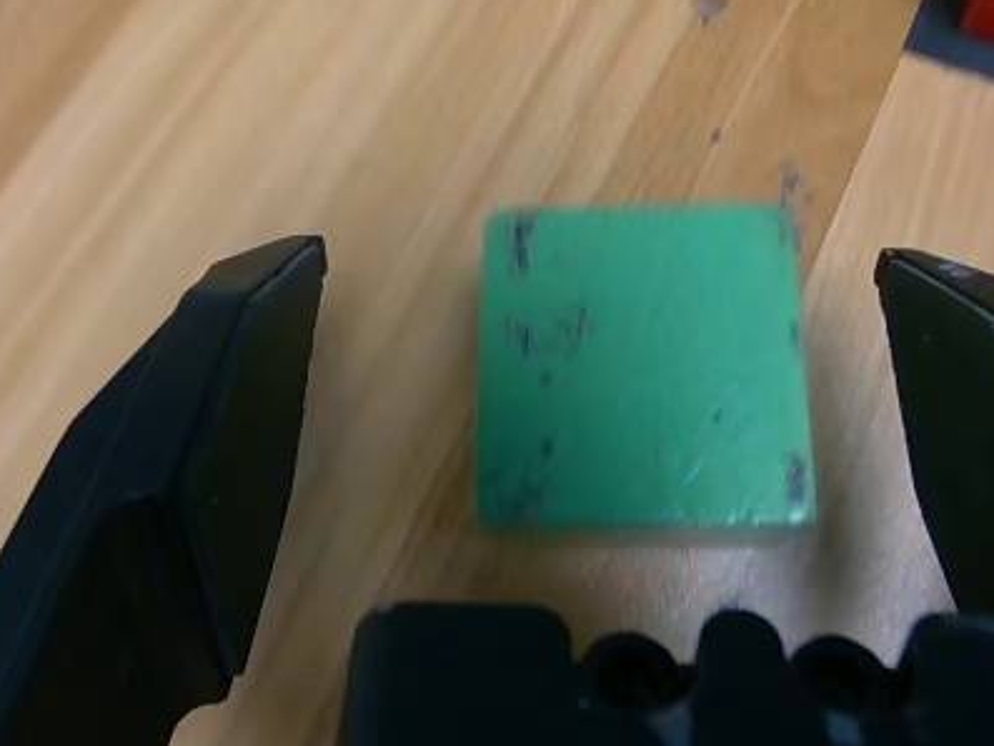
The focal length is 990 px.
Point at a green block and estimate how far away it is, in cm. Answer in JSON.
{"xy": [644, 361], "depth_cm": 11.8}
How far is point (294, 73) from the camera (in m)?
0.185
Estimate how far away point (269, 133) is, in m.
0.181
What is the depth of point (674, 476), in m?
0.113
